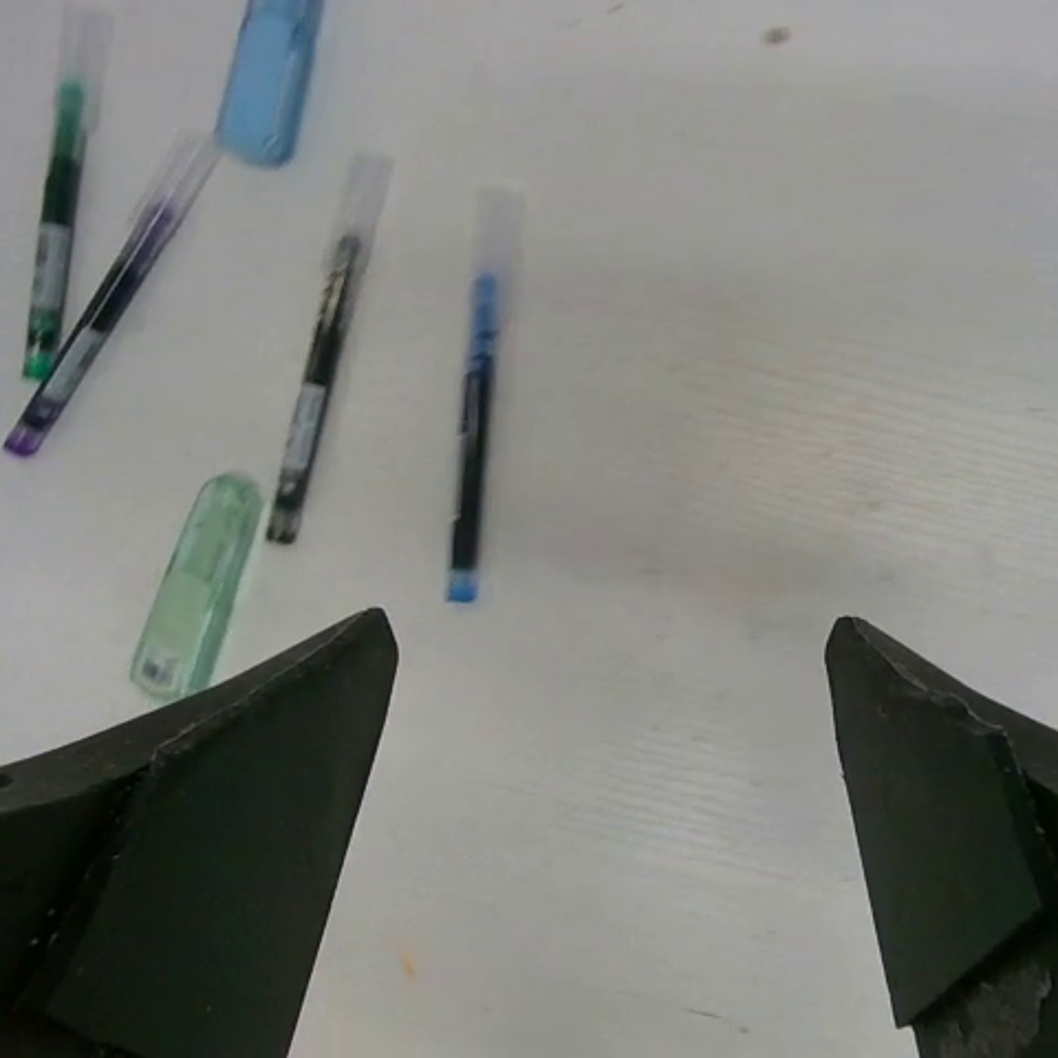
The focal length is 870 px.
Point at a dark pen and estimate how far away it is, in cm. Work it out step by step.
Pixel: (371, 170)
Endpoints: (274, 541), (375, 155)
Apparent size = √((375 - 274)² + (541 - 155)²) = 399 px
Real size ≈ 14.3 cm
Distance from the camera = focal length × real size / apparent size = 870 × 14.3 / 399 = 31.2 cm
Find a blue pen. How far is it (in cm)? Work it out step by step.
Pixel: (499, 210)
Endpoints: (465, 603), (502, 190)
Apparent size = √((502 - 465)² + (603 - 190)²) = 415 px
Real size ≈ 14.4 cm
Distance from the camera = focal length × real size / apparent size = 870 × 14.4 / 415 = 30.2 cm
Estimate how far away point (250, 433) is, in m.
0.317
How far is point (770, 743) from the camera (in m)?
0.285
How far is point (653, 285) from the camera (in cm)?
29.0
